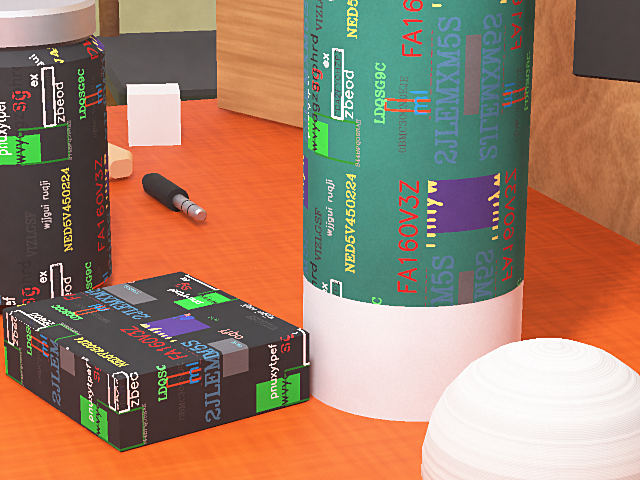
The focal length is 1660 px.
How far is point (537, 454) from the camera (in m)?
0.405
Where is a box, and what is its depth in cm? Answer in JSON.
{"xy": [155, 358], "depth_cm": 53.2}
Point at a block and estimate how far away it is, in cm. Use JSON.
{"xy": [153, 114], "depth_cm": 91.3}
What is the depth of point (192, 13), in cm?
422.9
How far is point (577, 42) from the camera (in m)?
0.555
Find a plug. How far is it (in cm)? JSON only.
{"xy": [171, 196], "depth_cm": 78.7}
